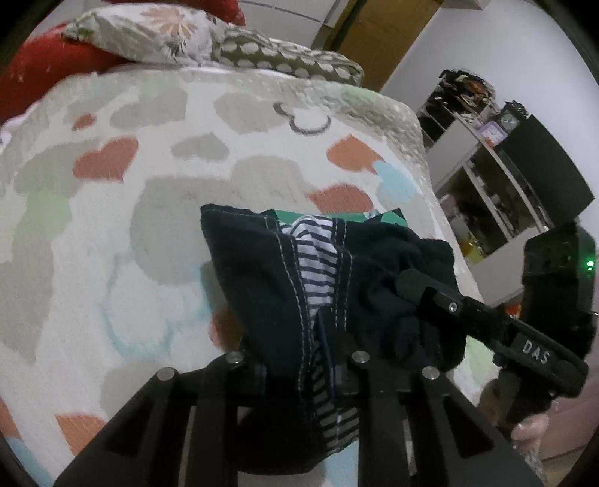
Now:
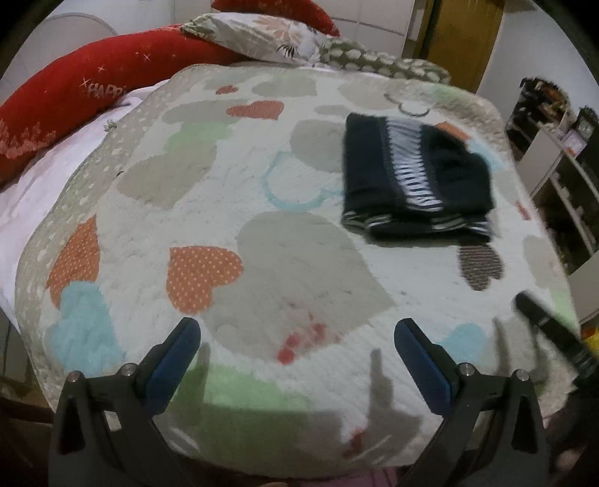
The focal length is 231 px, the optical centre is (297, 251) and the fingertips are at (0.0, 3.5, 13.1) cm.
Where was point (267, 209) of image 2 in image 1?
[114, 362]
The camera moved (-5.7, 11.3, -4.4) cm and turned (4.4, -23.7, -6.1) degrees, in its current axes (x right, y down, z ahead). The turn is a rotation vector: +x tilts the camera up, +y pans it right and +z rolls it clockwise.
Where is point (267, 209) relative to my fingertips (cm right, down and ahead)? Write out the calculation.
Same point in image 1: (114, 362)
Lens distortion: too large to triangulate
Depth ≈ 19.2 cm
Right of the camera = (x − centre x) × depth ÷ focal length = (267 − 297) × 19.2 ÷ 231 = -2.5 cm
Down from the camera = (y − centre y) × depth ÷ focal length = (209 − 251) × 19.2 ÷ 231 = -3.5 cm
From the fingertips = (right, down, depth) − fingertips = (-2.5, -3.5, 19.2) − (0.0, 3.5, 13.1) = (-2.5, -7.0, 6.1) cm
If I closed now, would that point be between the fingertips? no
